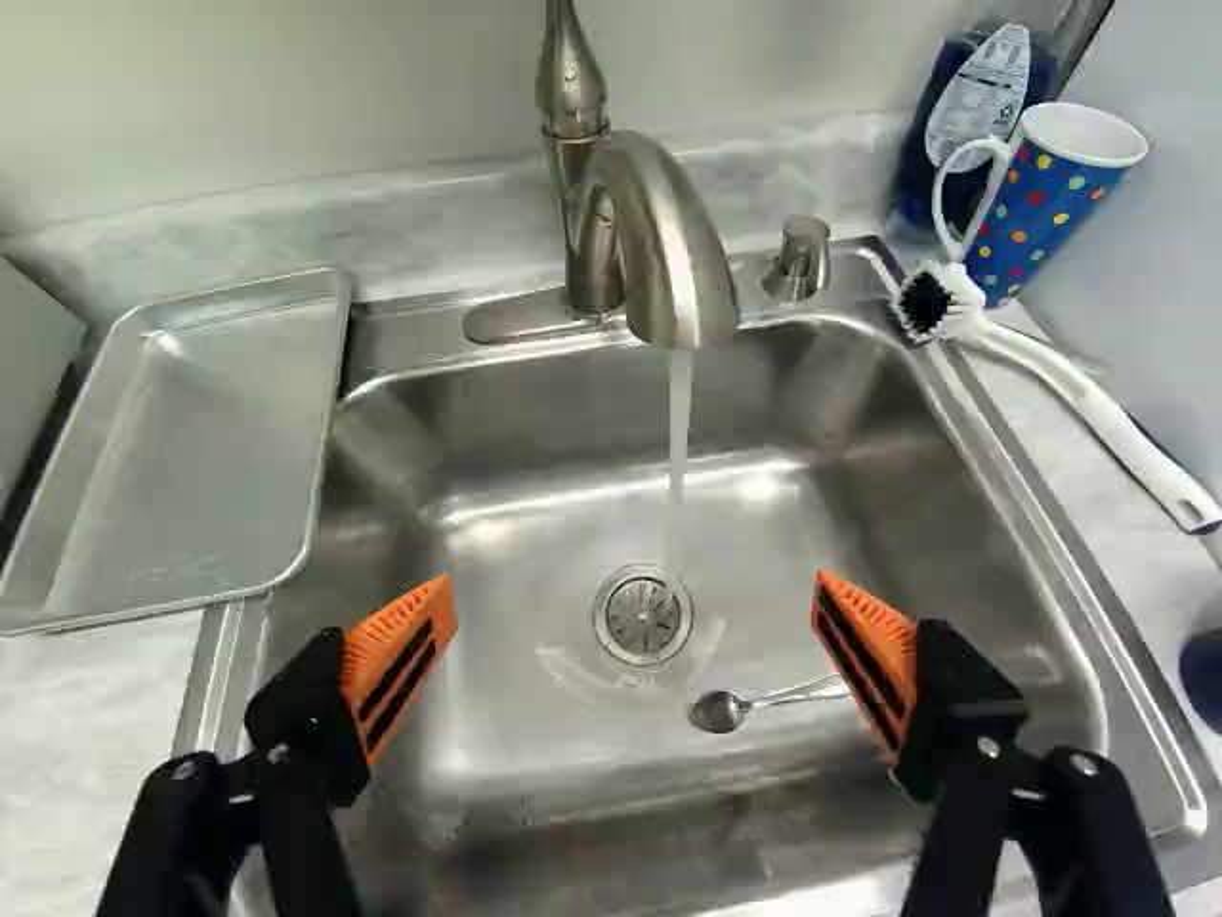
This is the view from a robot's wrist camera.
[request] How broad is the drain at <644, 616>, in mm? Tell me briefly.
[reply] The drain at <644, 616> is approximately 111 millimetres in width.
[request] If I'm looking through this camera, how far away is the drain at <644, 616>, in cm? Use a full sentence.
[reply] The range from the camera to the drain at <644, 616> is 51.9 centimetres.
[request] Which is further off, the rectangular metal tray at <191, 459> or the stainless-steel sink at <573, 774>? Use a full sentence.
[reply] Seen from the camera, of the rectangular metal tray at <191, 459> and the stainless-steel sink at <573, 774> the further one is the stainless-steel sink.
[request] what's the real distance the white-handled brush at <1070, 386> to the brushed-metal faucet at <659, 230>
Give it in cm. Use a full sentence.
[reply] The distance of the white-handled brush at <1070, 386> from the brushed-metal faucet at <659, 230> is about 38.7 centimetres.
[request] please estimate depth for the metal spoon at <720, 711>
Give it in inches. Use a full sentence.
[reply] The range from the camera to the metal spoon at <720, 711> is 18.4 inches.
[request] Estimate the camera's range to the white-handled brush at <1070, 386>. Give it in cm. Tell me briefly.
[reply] The depth of the white-handled brush at <1070, 386> is 36.4 centimetres.
